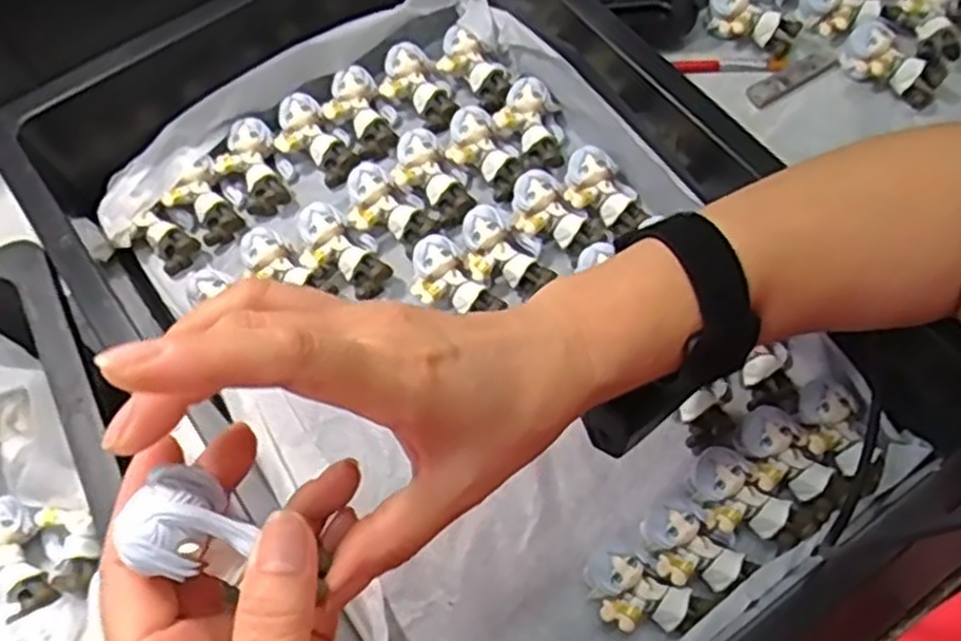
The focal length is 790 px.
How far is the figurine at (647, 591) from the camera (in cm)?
37.3
